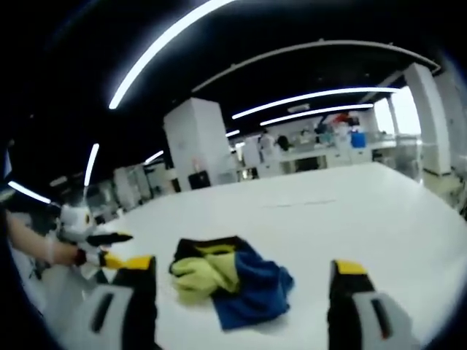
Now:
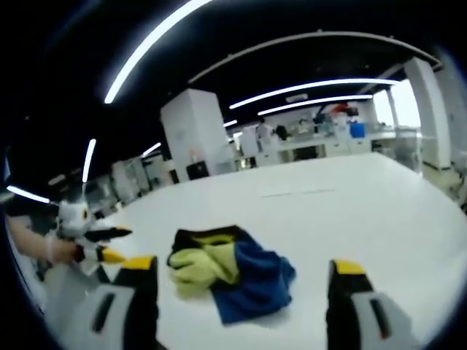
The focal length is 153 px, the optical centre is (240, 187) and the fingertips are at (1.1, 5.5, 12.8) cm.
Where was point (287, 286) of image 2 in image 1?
[285, 295]
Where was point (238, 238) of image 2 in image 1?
[238, 248]
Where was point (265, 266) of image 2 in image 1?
[265, 275]
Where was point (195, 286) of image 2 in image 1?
[196, 294]
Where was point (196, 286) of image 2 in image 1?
[197, 294]
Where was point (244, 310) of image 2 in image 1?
[243, 317]
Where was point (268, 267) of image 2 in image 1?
[267, 277]
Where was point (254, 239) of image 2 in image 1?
[254, 250]
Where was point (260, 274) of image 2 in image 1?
[259, 283]
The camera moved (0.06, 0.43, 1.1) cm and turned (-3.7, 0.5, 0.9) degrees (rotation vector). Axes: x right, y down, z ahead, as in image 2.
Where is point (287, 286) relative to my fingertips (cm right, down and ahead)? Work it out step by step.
In image 1: (285, 295)
Lens distortion: too large to triangulate
Depth by eye ~ 17.9 cm
Right of the camera ~ 6.7 cm
Down from the camera ~ 14.2 cm
Offset = (right, down, depth) - fingertips = (6.7, 14.2, 17.9) - (1.1, 5.5, 12.8) = (5.6, 8.7, 5.1) cm
Between the fingers? no
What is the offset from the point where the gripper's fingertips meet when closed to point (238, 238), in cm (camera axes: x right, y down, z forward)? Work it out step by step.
In image 1: (238, 248)
Lens distortion: small
With the camera's turn undone = (238, 248) rotated by (3.7, -0.5, -0.9) degrees = (238, 237)
Parallax in y = 237 - 238 = -1 px, too small to triangulate
Depth by eye ~ 26.4 cm
Right of the camera ~ -0.4 cm
Down from the camera ~ 9.1 cm
Offset = (right, down, depth) - fingertips = (-0.4, 9.1, 26.4) - (1.1, 5.5, 12.8) = (-1.5, 3.6, 13.6) cm
Between the fingers? no
